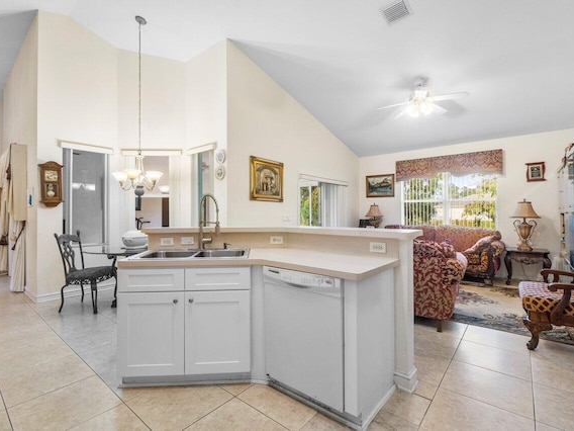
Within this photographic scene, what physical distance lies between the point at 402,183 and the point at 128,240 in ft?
18.2

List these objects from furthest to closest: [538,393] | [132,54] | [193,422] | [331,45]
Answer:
[132,54]
[331,45]
[538,393]
[193,422]

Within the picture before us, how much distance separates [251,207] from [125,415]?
114 inches

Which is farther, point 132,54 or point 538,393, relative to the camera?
point 132,54

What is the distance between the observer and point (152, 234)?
8.54 feet

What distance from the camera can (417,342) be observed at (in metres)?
2.71

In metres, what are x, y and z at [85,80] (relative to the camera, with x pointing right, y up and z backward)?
(-3.00, 2.01, -4.17)

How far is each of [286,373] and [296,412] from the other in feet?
0.71

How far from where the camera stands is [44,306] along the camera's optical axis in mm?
3633

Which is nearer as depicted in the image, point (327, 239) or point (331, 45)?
point (327, 239)

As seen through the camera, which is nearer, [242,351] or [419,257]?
[242,351]

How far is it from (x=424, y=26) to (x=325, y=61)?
1277 millimetres

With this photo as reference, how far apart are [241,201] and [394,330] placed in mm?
2698

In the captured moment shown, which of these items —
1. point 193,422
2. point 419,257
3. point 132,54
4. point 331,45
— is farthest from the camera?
point 132,54

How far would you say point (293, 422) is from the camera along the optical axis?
1646 mm

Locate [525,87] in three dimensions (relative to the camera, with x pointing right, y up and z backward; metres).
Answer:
(3.30, 1.77, -4.01)

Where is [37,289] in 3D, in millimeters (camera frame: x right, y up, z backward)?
(-3370, -1002, -3777)

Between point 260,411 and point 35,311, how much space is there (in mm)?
3399

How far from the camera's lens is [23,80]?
4305mm

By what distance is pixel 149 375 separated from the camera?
194cm

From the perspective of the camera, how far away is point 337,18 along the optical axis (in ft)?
10.8

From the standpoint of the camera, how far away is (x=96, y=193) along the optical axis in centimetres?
447

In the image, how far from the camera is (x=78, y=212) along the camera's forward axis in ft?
14.0
